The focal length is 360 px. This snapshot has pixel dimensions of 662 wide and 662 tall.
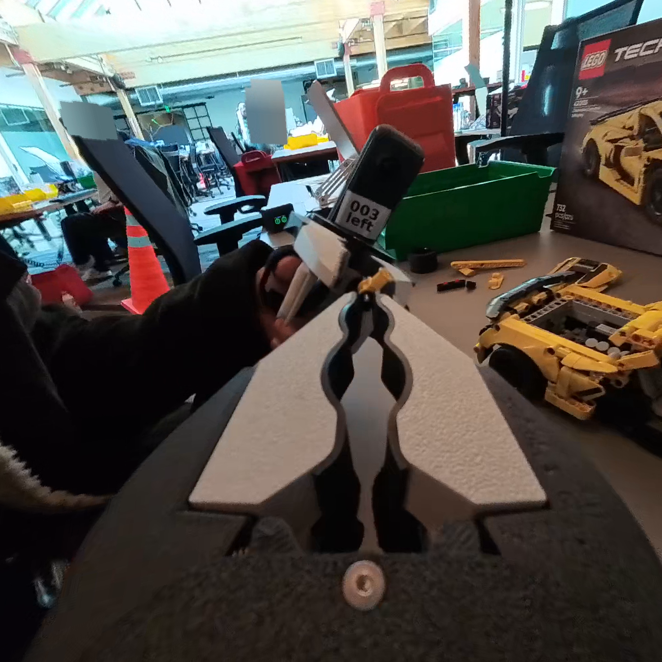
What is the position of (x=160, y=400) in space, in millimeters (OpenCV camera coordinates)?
(-154, 65, 359)

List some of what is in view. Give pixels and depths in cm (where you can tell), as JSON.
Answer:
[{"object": "green tray", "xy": [467, 203], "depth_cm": 55.3}, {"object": "partly built yellow car", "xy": [617, 352]}]

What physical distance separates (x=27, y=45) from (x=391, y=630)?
25.249ft

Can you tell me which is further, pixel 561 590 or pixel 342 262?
pixel 342 262

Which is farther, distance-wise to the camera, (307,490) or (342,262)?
(342,262)

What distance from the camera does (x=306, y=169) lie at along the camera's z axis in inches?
135.35

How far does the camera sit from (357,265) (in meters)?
0.259

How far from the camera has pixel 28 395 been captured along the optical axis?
0.298 m

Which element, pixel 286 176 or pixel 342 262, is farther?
pixel 286 176

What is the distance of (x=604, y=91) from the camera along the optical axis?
0.453 meters

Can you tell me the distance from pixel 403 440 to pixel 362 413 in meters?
0.235

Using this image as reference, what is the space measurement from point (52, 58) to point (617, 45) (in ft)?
23.942

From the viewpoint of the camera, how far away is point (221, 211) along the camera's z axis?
1457mm

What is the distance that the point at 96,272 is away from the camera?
12.079 ft

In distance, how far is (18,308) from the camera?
331 millimetres

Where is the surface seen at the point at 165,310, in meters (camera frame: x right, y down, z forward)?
(-0.143, -0.019, 0.343)

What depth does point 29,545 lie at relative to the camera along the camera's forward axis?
0.297m

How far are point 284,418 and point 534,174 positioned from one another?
0.627m
